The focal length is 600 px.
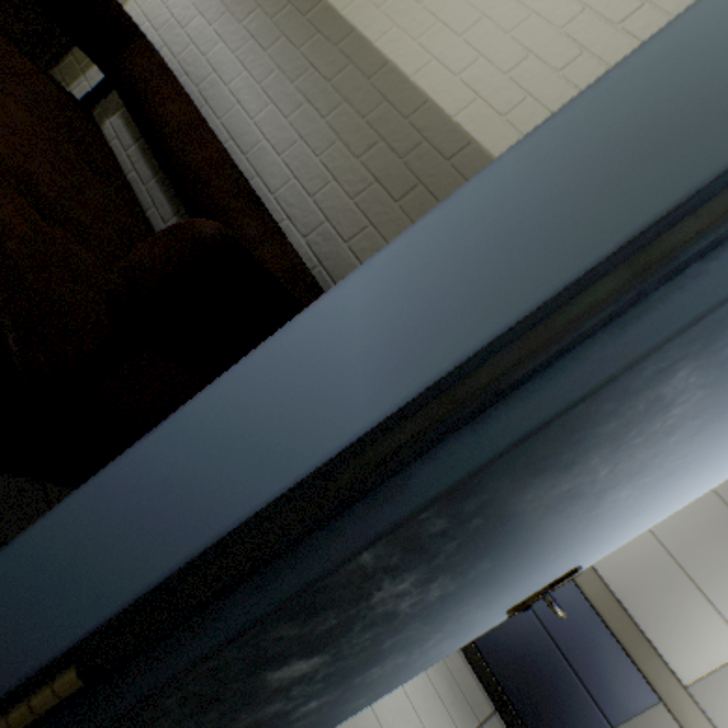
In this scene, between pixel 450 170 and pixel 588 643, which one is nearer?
pixel 450 170

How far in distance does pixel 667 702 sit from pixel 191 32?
467cm

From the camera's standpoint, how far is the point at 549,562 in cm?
133

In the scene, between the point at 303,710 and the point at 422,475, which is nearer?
the point at 422,475

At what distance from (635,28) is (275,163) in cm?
118

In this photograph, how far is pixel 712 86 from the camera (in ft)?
2.34

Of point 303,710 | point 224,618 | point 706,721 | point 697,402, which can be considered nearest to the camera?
point 224,618

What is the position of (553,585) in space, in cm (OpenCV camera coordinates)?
(48, 57, 152)

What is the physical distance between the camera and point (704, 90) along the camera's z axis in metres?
0.72

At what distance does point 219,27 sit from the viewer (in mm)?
2581

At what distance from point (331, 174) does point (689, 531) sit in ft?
11.9

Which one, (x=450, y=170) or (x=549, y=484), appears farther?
(x=450, y=170)

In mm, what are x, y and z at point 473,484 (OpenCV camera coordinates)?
(134, 153, 748)

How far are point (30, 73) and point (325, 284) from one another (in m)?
1.44

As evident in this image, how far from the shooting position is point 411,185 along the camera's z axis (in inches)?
75.9

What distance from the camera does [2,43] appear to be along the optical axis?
85.1 inches

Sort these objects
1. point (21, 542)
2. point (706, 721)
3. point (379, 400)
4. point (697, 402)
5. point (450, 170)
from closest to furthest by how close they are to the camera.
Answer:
1. point (379, 400)
2. point (21, 542)
3. point (697, 402)
4. point (450, 170)
5. point (706, 721)

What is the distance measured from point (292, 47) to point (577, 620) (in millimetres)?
3987

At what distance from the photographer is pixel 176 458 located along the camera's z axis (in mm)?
800

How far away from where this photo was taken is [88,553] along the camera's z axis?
80cm

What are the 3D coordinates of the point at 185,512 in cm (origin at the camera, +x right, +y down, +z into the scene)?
(-24, 20, 76)

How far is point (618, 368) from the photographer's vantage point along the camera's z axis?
0.72 meters

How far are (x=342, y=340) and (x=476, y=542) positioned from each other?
16.3 inches
